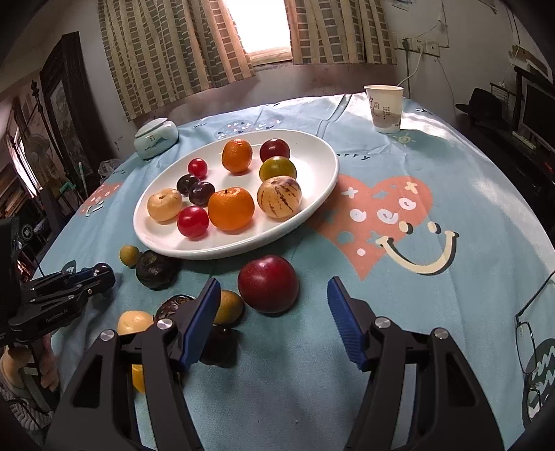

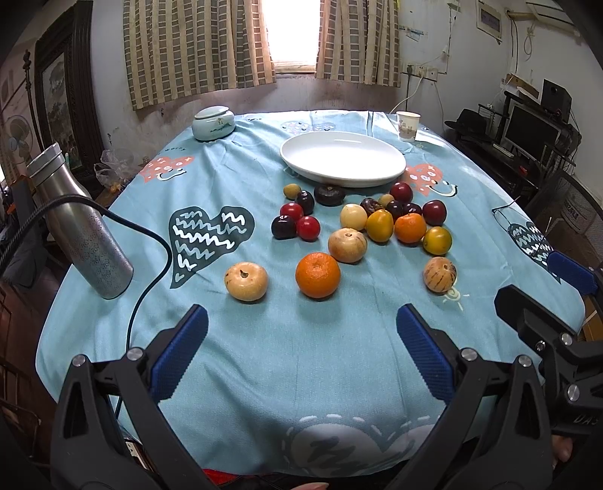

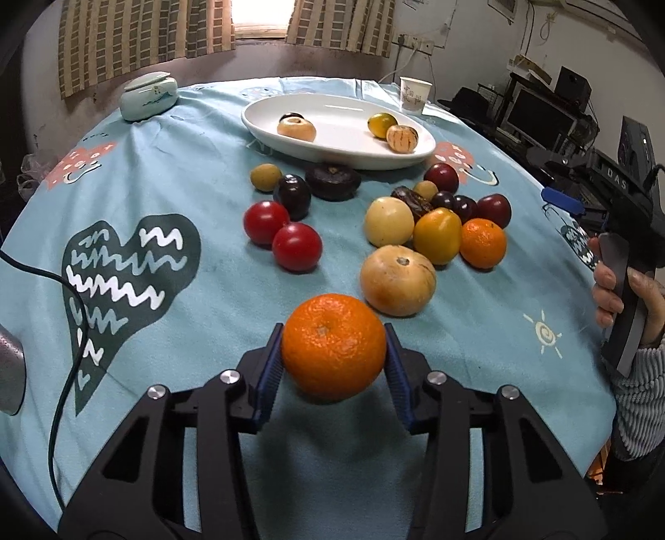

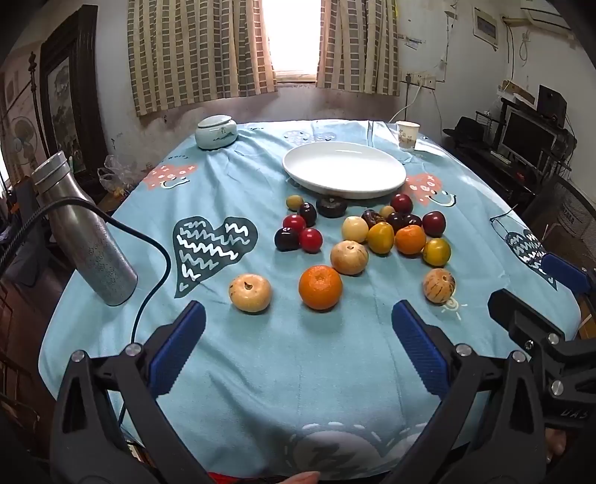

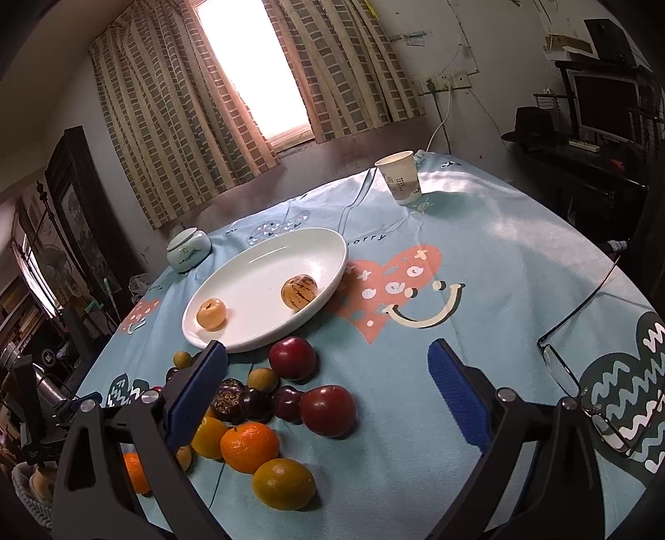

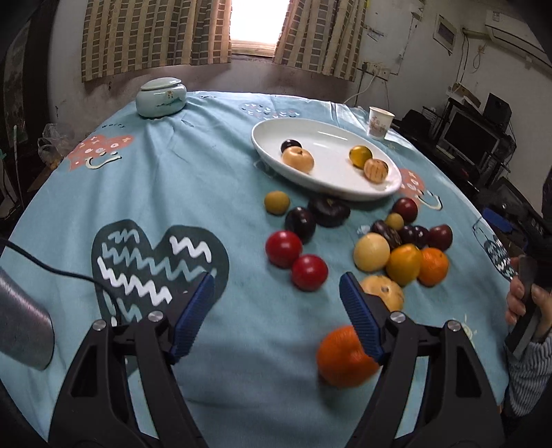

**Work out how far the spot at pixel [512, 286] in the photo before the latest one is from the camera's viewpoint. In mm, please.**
Roughly 186 mm

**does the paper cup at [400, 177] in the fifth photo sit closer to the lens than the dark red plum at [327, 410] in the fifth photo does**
No

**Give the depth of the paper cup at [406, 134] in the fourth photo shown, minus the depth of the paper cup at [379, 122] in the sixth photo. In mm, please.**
85 mm

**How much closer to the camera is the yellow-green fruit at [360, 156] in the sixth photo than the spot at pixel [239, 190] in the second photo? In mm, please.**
65 mm

